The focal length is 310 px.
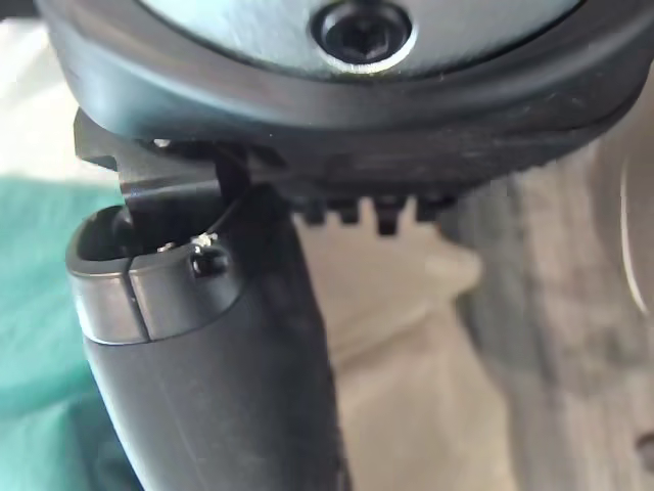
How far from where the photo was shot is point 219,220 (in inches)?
2.18

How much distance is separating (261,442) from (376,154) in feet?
0.204

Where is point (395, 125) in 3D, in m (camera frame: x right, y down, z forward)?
(0.010, -0.021, 0.051)

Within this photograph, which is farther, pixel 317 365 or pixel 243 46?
pixel 317 365

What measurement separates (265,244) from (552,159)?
0.067 m

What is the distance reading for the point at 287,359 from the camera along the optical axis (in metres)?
0.065

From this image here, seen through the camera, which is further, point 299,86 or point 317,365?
point 317,365

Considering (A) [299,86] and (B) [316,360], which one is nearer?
(A) [299,86]

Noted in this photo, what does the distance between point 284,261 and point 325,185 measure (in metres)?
0.027

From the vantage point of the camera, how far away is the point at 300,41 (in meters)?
0.043

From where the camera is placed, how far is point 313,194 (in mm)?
88

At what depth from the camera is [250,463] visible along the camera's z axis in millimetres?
62

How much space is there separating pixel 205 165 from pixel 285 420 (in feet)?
0.176

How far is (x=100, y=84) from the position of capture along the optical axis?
0.049m

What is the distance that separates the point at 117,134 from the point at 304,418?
0.072 meters

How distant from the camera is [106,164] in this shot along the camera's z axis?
63 millimetres

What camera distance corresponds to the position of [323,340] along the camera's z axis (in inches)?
3.33

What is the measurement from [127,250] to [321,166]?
44 mm

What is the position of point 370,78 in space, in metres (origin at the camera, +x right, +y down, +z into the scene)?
(0.006, -0.027, 0.048)

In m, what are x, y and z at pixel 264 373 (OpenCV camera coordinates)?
(-0.014, 0.024, 0.061)

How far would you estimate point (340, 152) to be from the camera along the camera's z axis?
0.203 feet
